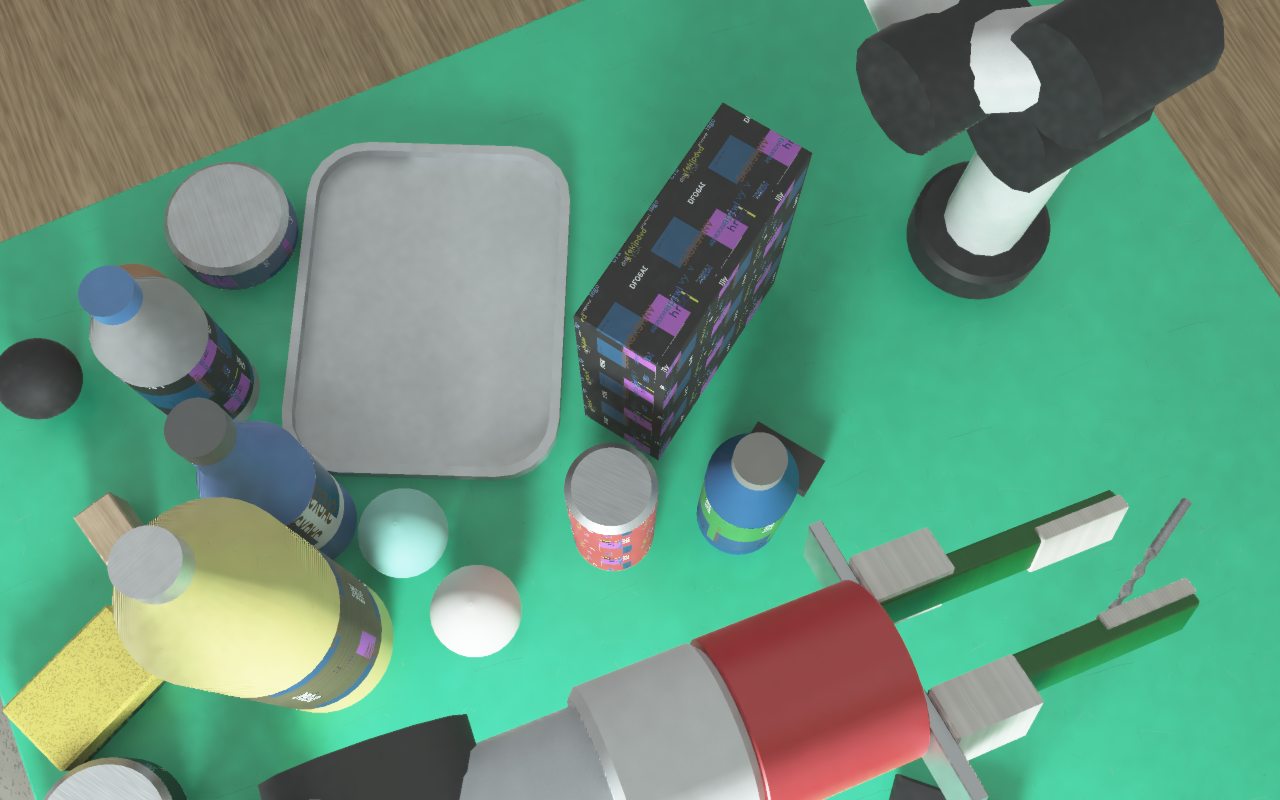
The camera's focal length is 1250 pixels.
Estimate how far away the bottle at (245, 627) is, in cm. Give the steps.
Real size ~ 8.7 cm
Edges: (231, 695), (269, 514)
Apparent size = sqrt((269 - 231)**2 + (695 - 514)**2) = 185 px
Depth = focal length * real size / apparent size = 1250 * 8.7 / 185 = 58.8 cm
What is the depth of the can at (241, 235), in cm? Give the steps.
Real size ~ 8.9 cm
Edges: (185, 179), (278, 271)
Apparent size = sqrt((278 - 185)**2 + (271 - 179)**2) = 131 px
Depth = focal length * real size / apparent size = 1250 * 8.9 / 131 = 84.9 cm
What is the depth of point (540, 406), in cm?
84.3
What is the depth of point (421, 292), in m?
0.867
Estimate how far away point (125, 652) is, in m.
0.770
